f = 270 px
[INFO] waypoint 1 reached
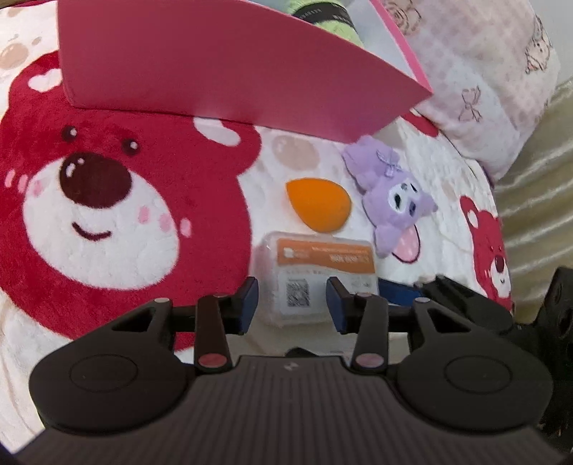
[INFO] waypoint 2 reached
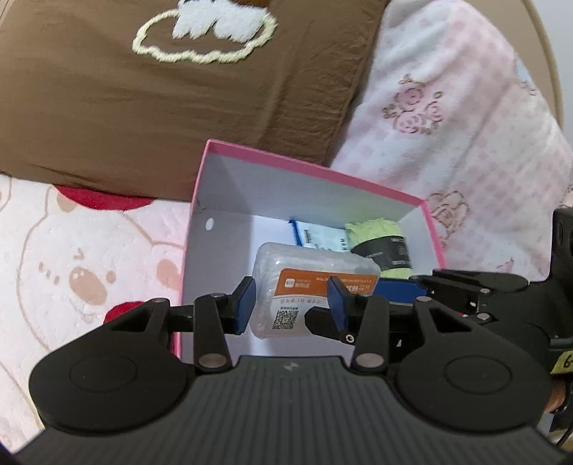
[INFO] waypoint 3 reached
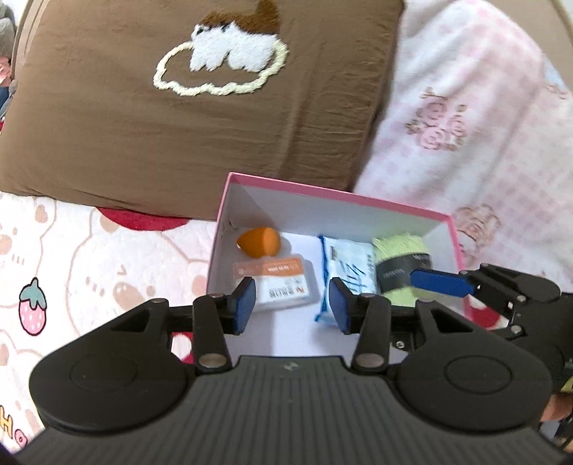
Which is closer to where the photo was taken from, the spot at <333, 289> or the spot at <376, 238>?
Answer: the spot at <333, 289>
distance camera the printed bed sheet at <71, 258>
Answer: 27.0 centimeters
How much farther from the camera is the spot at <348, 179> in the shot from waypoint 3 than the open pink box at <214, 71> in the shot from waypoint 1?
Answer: 18.0 centimeters
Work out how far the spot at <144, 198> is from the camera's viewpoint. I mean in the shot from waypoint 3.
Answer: 29.9 centimeters
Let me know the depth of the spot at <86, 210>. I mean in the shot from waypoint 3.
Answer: 30.2 centimeters
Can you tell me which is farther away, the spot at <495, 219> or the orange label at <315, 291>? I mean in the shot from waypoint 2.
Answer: the spot at <495, 219>
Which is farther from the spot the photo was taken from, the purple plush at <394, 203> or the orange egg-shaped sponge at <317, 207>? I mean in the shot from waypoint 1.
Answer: the purple plush
